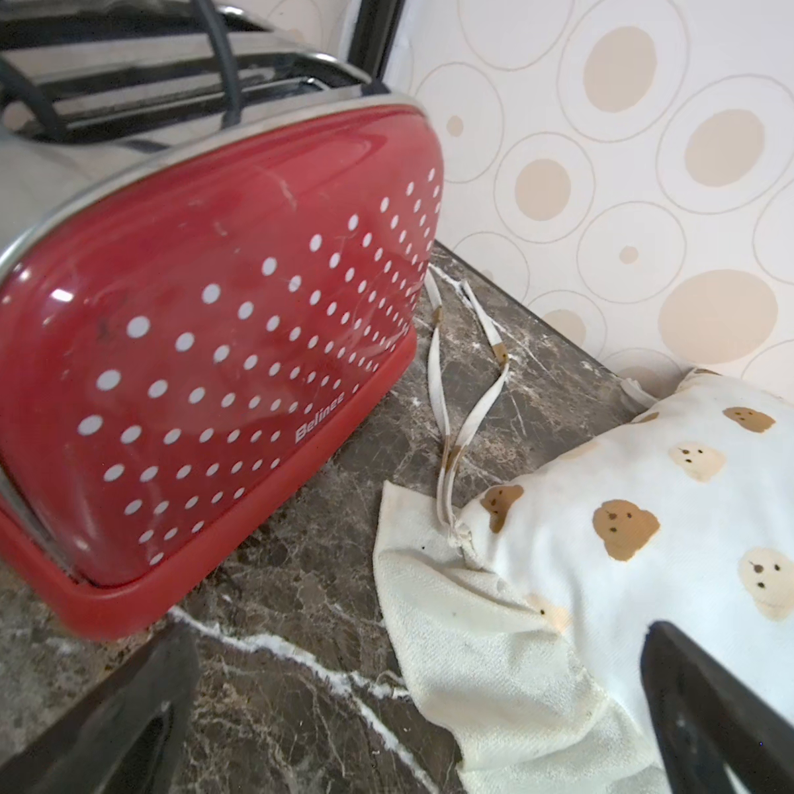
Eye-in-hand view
Suppose you drive the end effector forward by 10 centimeters. Would you still come up short of the red dotted toaster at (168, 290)?
=> No.
Based on this wrist cam shot, is the red dotted toaster left of where the TCP is now?
=> Yes.
Teleop question: on the wrist feed, do I drive up or down to aim at the red dotted toaster?
=> up
